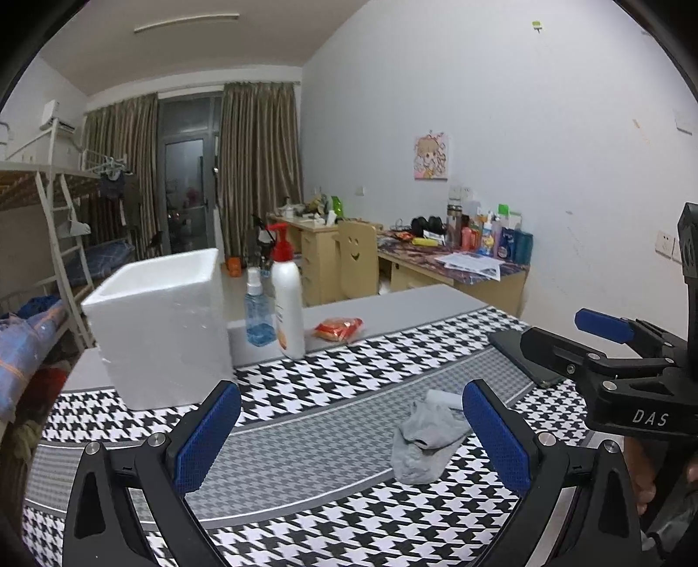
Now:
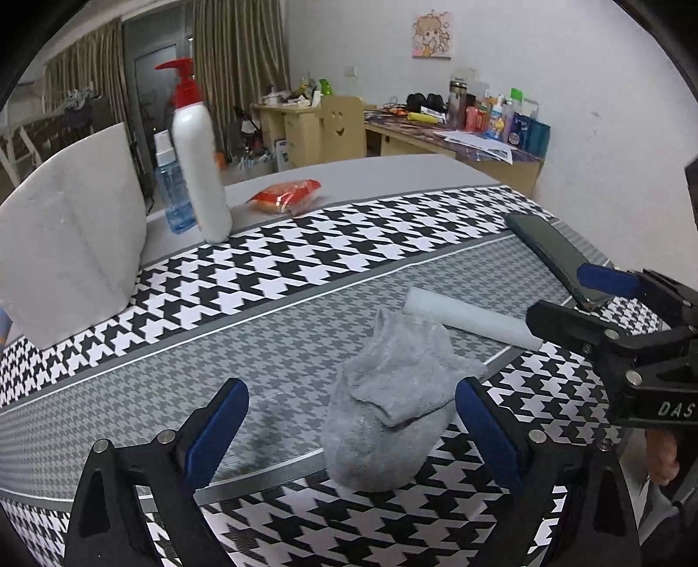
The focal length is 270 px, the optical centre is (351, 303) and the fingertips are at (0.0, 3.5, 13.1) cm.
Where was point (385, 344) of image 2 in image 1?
[420, 415]
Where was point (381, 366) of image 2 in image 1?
[419, 425]
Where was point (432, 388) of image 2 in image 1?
[445, 435]
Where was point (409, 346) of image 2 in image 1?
[431, 417]
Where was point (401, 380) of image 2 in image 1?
[430, 431]
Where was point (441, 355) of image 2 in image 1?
[448, 420]
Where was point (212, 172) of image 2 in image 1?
[298, 312]
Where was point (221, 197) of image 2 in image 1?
[302, 329]
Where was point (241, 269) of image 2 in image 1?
[321, 379]
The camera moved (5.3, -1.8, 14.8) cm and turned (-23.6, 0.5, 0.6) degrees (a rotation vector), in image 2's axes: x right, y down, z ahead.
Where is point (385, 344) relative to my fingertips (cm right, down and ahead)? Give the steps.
In image 1: (420, 415)
Lens distortion: too large to triangulate
Depth by eye ~ 14.3 cm
Right of the camera = (x - centre x) * depth / focal length = (385 - 351) * 14.3 / 270 = 1.8 cm
Down from the camera = (y - centre y) * depth / focal length = (344 - 303) * 14.3 / 270 = 2.2 cm
From the fingertips = (right, down, depth) - fingertips = (1.8, 2.2, 14.3) - (0.0, 3.5, 13.1) = (1.8, -1.3, 1.2) cm
If I closed now, would that point be between the fingertips? no
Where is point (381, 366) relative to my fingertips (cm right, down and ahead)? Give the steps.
In image 1: (419, 425)
Lens distortion: too large to triangulate
Depth by eye ~ 13.4 cm
Right of the camera = (x - centre x) * depth / focal length = (381 - 351) * 13.4 / 270 = 1.5 cm
Down from the camera = (y - centre y) * depth / focal length = (366 - 303) * 13.4 / 270 = 3.1 cm
From the fingertips = (right, down, depth) - fingertips = (1.5, 3.1, 13.4) - (0.0, 3.5, 13.1) = (1.5, -0.4, 0.3) cm
If I closed now, would that point be between the fingertips? yes
